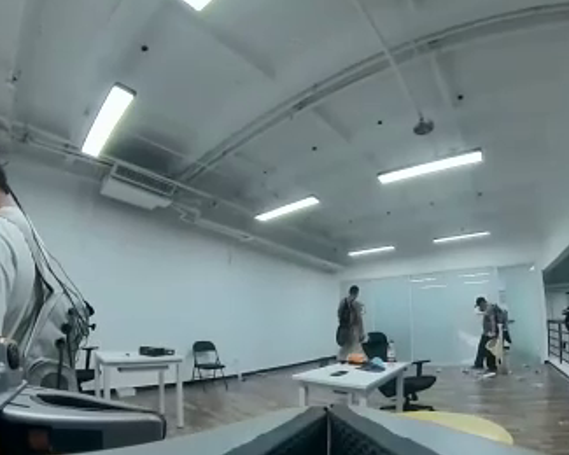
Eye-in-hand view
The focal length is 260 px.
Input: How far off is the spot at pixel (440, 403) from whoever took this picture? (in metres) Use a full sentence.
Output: The estimated depth of the spot at pixel (440, 403) from the camera is 2.57 meters.
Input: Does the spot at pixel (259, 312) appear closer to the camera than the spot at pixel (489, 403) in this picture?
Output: No.
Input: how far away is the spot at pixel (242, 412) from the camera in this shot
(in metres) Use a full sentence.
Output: The spot at pixel (242, 412) appears at a camera distance of 2.84 meters.
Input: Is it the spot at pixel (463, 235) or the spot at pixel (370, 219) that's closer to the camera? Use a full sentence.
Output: When the spot at pixel (463, 235) and the spot at pixel (370, 219) are compared by distance to the camera, the closer is the spot at pixel (463, 235).
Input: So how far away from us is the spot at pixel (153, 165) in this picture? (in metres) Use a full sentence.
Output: From where the picture was taken, the spot at pixel (153, 165) is about 4.09 meters away.
